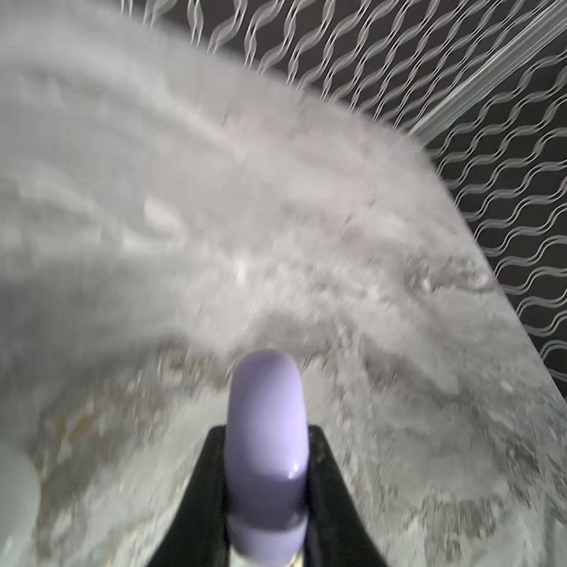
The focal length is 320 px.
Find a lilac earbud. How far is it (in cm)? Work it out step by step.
Location: (267, 438)
Opposite edges: (224, 458), (308, 458)
Apparent size = 308 − 224 = 84 px
Real size ≈ 1.9 cm
Depth = focal length × real size / apparent size = 320 × 1.9 / 84 = 7.2 cm
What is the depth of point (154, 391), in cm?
17.9
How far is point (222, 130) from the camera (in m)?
0.316
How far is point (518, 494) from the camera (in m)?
0.344
